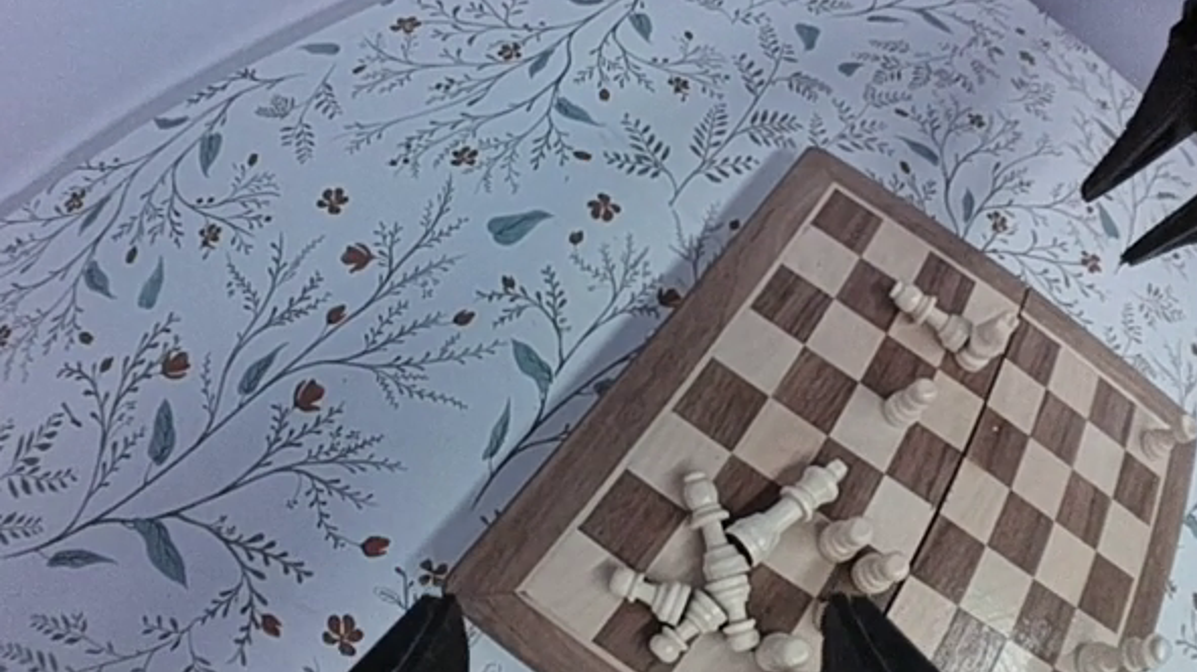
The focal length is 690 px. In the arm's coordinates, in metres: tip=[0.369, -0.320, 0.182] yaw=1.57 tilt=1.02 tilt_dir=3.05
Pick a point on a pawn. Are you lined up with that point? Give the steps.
Pawn: at (875, 573)
Going straight down, the gripper lands at: (582, 654)
Offset right in the image ≈ 0.108 m
Offset up in the image ≈ 0.026 m
Image right, in the arm's axes = (cos(yaw), sin(yaw)) = (cos(1.57), sin(1.57)) = (0.001, 1.000)
Image up, in the arm's axes = (-sin(yaw), cos(yaw)) = (-1.000, 0.001)
Move = offset right · image right + offset up · image up = 0.108 · (0.001, 1.000) + 0.026 · (-1.000, 0.001) = (-0.026, 0.108) m
Target = tip + move = (0.369, -0.320) + (-0.026, 0.108) = (0.343, -0.212) m
Length of the move = √((-0.026)² + 0.108²) = 0.111 m
Lined up (within 0.02 m)? 0.111 ≥ 0.02, so no
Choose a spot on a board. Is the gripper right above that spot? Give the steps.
Board: at (776, 363)
Going straight down, the gripper lands at: (582, 654)
Offset right in the image ≈ 0.079 m
Offset up in the image ≈ 0.120 m
Image right, in the arm's axes = (cos(yaw), sin(yaw)) = (cos(1.57), sin(1.57)) = (0.001, 1.000)
Image up, in the arm's axes = (-sin(yaw), cos(yaw)) = (-1.000, 0.001)
Move = offset right · image right + offset up · image up = 0.079 · (0.001, 1.000) + 0.120 · (-1.000, 0.001) = (-0.120, 0.079) m
Target = tip + move = (0.369, -0.320) + (-0.120, 0.079) = (0.249, -0.241) m
Length of the move = √((-0.120)² + 0.079²) = 0.144 m
Lined up (within 0.02 m)? 0.144 ≥ 0.02, so no
